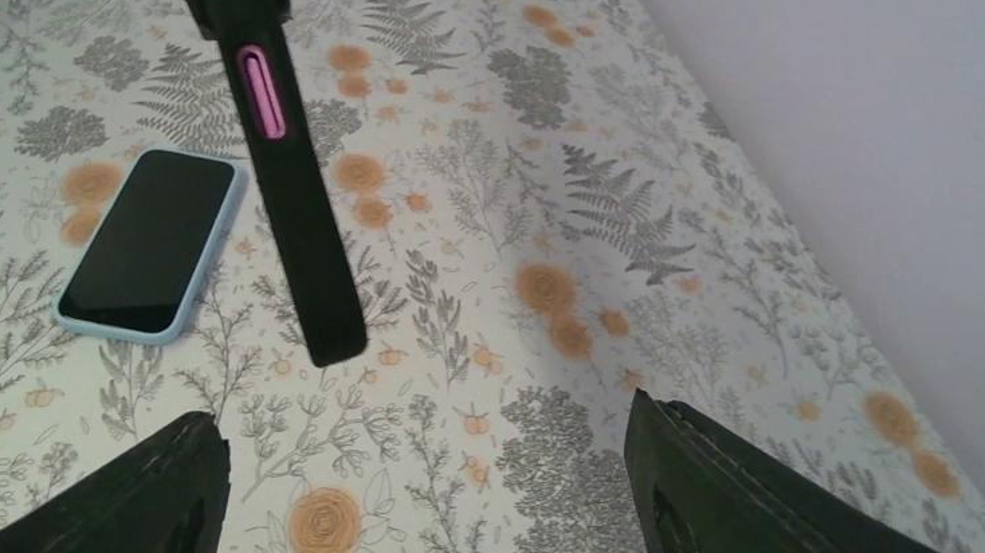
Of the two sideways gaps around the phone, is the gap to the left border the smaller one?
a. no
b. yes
b.
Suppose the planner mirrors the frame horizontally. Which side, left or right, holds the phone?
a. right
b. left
a.
